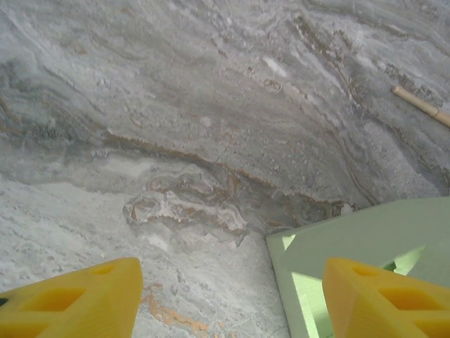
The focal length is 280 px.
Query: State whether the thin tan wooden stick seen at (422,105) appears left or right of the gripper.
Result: Right
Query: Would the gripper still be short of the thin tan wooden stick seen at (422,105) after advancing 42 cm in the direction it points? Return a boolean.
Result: False
